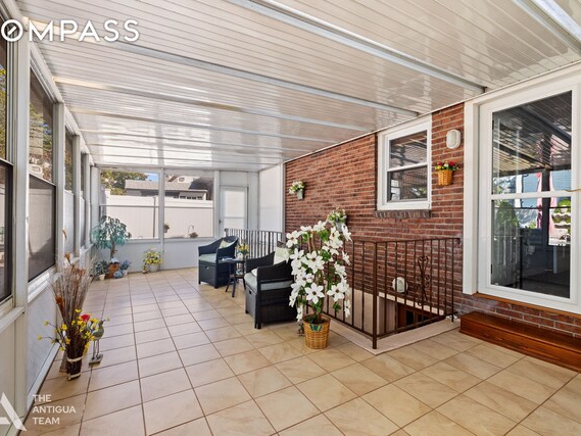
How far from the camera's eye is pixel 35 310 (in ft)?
6.84

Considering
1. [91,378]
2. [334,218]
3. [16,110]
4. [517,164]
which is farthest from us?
[334,218]

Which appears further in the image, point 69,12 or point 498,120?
point 498,120

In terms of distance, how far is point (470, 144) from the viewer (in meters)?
3.11

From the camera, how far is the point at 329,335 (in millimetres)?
2972

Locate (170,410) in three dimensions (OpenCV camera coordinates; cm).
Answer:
(-78, 125, 179)

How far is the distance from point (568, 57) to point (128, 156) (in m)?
6.27

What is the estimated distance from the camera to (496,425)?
1.71 meters

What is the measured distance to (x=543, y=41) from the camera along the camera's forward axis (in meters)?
2.11

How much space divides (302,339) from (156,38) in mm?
2902

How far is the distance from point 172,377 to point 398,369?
182cm

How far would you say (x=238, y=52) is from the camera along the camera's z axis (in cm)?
218

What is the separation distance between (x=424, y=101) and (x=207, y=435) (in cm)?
356

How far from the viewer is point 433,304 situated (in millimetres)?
3448

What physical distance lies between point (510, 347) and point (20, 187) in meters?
4.05

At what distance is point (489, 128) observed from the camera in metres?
3.06

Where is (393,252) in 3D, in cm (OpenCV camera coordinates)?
(143, 48, 396)

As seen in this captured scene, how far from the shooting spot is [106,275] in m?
5.68

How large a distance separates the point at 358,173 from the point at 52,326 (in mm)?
4274

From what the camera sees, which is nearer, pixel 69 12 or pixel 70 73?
pixel 69 12

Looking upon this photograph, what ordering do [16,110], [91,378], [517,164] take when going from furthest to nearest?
[517,164] > [91,378] > [16,110]

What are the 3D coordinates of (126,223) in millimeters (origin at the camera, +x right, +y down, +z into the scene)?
(-3826, 119, 6419)

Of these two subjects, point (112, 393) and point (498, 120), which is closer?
point (112, 393)
